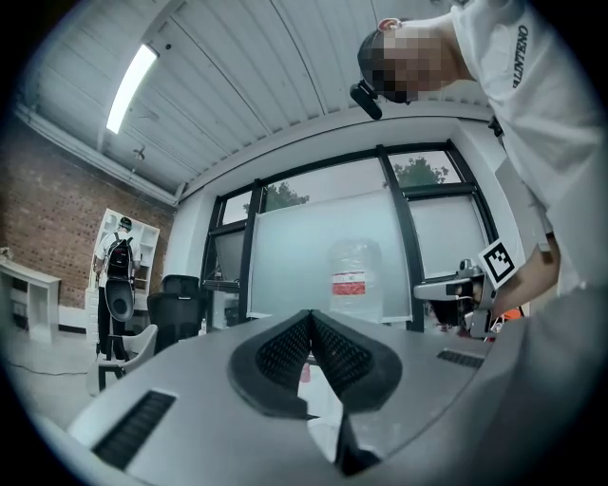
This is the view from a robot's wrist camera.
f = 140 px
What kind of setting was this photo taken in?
An indoor room, like an office or workshop

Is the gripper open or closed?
The gripper's jaw tips are together, so it looks closed.

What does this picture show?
A fisheye view past a gripper's dark jaws shows a room with a brick wall and large windows, a person in white on the right, and another person with a backpack in the background.

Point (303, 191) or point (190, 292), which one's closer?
point (190, 292)

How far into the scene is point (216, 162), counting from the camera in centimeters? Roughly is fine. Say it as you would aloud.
one hundred seventy-two centimetres

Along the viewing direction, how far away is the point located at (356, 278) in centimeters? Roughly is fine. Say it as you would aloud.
sixty centimetres

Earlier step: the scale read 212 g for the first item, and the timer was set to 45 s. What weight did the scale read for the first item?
The scale read 212 g.

